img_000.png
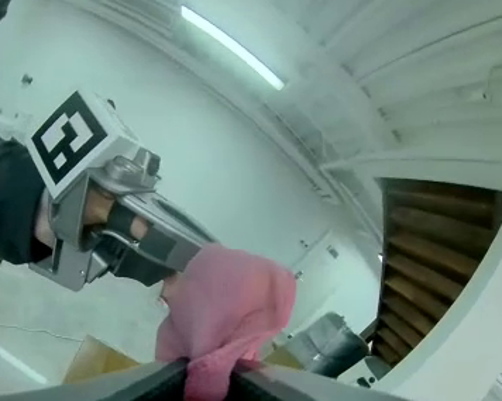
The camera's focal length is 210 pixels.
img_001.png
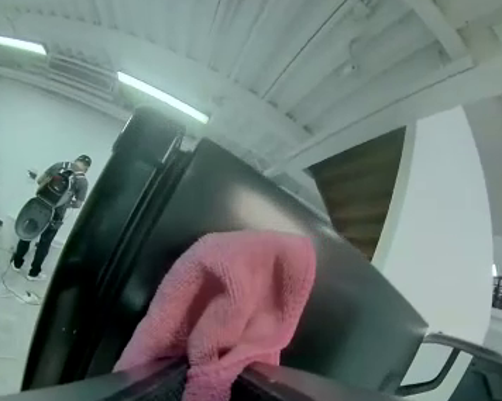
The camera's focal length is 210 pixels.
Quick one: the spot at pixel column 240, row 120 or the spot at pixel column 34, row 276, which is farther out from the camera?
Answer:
The spot at pixel column 240, row 120 lies farther out.
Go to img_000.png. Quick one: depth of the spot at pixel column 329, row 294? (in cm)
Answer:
The spot at pixel column 329, row 294 sits about 390 centimeters away.
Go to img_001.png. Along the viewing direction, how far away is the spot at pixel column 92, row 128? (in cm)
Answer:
Looks like 293 centimeters.
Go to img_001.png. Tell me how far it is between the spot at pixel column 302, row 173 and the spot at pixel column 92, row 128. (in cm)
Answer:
Around 329 centimeters, point to point.
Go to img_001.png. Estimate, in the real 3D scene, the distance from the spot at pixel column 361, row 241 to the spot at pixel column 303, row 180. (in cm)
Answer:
109 centimeters or so.
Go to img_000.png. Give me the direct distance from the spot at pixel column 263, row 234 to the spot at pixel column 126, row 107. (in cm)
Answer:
Around 288 centimeters, point to point.
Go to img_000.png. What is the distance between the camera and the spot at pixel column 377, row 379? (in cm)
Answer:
Maybe 124 centimeters.
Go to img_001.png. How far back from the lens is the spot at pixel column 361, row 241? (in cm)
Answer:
Roughly 263 centimeters from the viewpoint.
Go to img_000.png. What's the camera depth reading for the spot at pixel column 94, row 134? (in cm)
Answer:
12 centimeters or so.
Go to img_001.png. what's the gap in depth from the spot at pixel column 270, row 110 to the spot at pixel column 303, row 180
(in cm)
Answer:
Looks like 61 centimeters.
